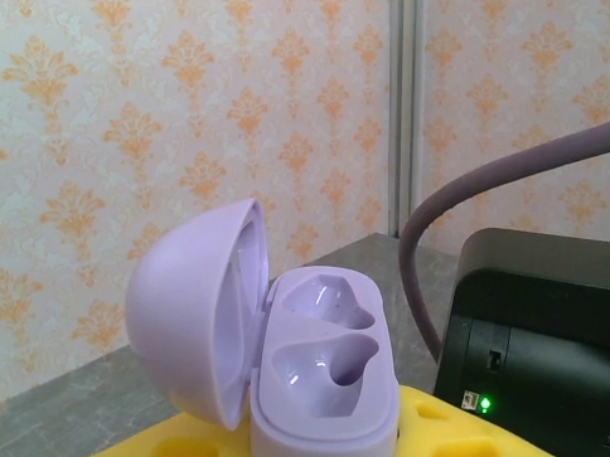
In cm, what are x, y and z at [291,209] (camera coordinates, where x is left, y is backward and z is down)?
(1.7, -66.6, -2.5)

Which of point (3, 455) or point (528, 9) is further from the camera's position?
point (528, 9)

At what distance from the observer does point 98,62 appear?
0.455 metres

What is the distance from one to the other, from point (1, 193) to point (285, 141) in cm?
32.0

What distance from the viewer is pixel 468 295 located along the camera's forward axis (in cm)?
14.6

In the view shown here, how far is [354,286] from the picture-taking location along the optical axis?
0.089m

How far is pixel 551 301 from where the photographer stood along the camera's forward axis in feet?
0.454

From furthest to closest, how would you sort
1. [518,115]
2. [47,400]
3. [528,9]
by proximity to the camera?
[518,115], [528,9], [47,400]

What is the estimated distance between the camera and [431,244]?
0.805 metres

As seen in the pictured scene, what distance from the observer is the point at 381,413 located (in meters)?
0.062

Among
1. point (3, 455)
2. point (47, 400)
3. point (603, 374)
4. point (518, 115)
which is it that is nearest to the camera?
point (603, 374)

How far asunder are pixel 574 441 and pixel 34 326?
0.468 meters

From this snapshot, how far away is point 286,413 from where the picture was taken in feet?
0.201

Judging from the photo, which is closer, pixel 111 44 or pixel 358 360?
pixel 358 360

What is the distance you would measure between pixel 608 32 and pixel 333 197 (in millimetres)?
386

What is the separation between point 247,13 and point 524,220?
451mm

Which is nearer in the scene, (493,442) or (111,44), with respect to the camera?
(493,442)

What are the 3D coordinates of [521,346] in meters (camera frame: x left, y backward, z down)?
(-0.063, -0.143, 0.035)

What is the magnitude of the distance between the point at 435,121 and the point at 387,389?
716mm

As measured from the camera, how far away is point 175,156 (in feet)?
1.740

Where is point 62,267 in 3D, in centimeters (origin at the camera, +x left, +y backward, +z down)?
(23.1, -47.4, 3.7)

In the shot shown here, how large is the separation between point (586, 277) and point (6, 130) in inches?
17.41

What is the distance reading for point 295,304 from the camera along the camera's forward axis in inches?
3.45
